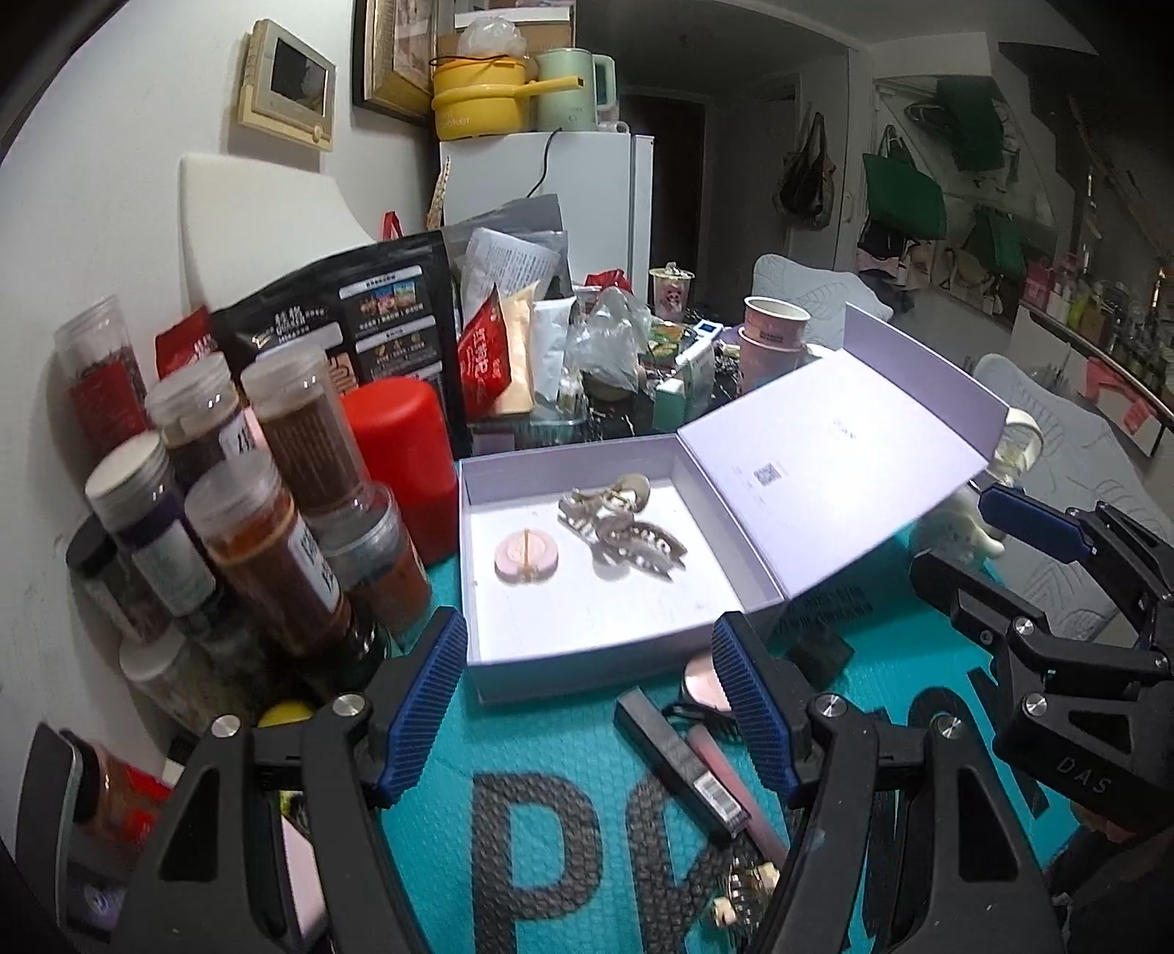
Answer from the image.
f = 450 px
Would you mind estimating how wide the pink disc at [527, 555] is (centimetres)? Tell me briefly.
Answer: About 5.6cm across.
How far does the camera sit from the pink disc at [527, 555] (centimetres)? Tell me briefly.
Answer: Close to 38.3cm.
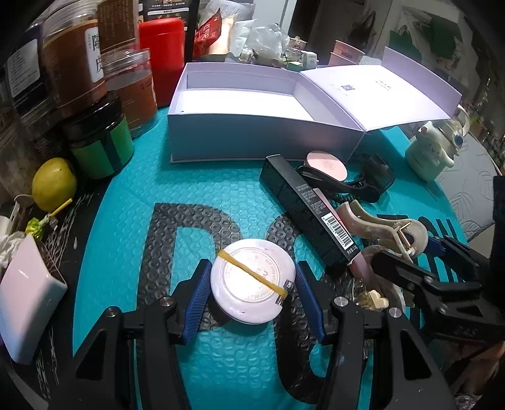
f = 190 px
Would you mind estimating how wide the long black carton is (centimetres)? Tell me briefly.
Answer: About 3.1cm across.
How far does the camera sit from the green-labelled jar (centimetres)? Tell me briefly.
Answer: Close to 13.3cm.
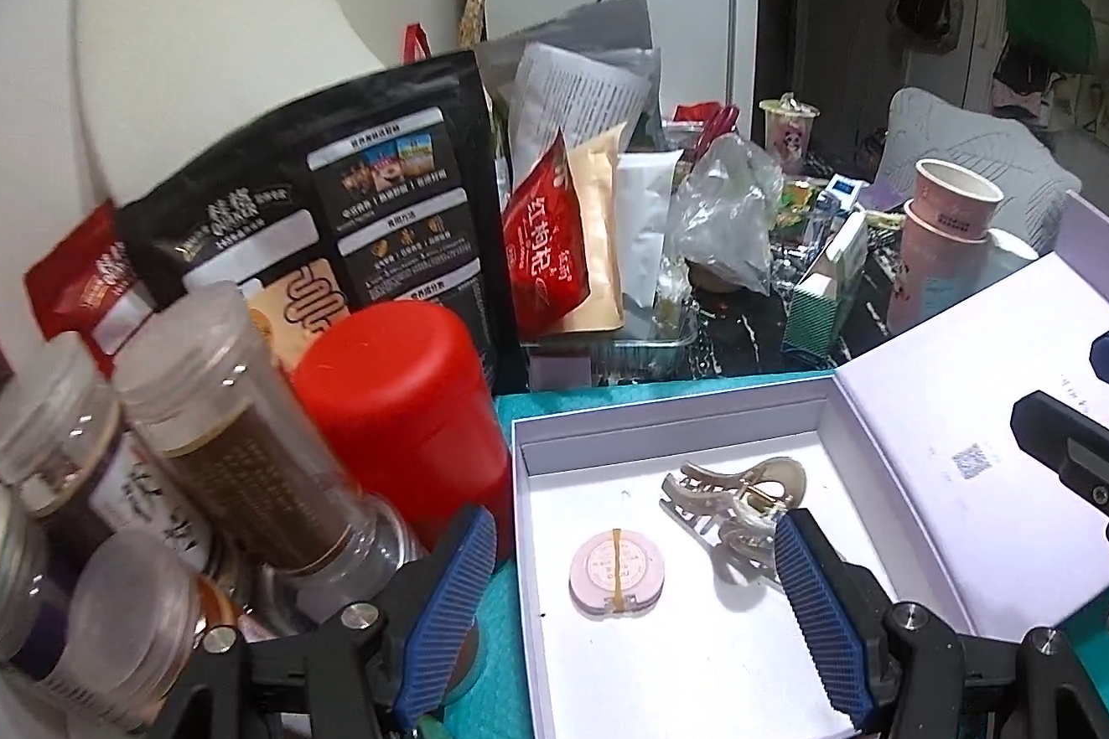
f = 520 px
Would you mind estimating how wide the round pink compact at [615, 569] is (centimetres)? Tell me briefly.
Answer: About 5.4cm across.
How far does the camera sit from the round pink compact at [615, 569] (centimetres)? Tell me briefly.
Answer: Close to 28.2cm.
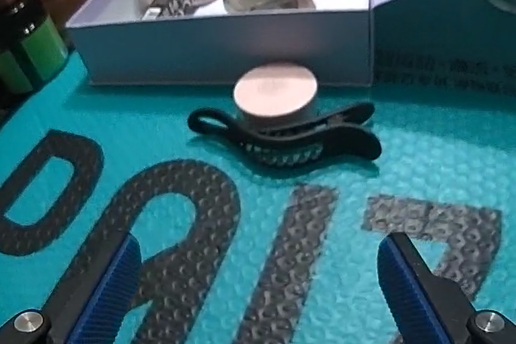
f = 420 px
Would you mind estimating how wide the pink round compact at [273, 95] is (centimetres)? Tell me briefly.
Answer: About 4.8cm across.
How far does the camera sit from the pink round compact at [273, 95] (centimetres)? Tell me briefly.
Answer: Close to 24.0cm.
